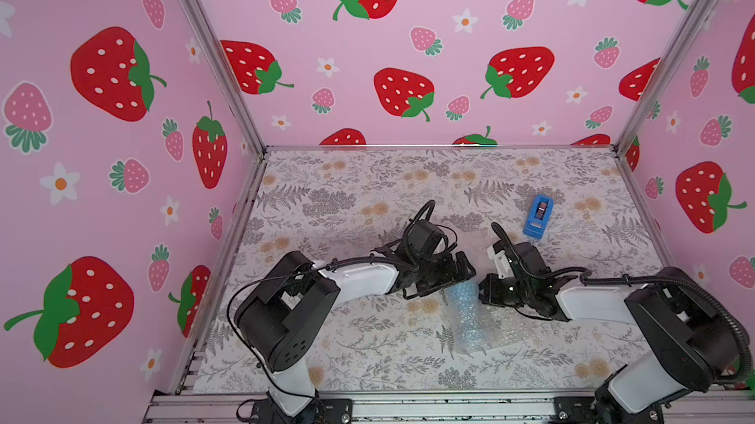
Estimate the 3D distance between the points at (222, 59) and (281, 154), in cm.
33.2
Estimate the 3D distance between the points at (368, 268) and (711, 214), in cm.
81.6
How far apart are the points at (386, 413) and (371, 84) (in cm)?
82.5
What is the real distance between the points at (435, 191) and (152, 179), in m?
0.69
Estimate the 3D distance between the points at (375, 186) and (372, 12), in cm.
47.9
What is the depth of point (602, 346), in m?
0.85
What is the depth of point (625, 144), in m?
1.25
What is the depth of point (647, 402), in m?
0.59
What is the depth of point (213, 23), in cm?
95.0
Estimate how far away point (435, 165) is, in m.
1.20
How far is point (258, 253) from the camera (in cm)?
100.1
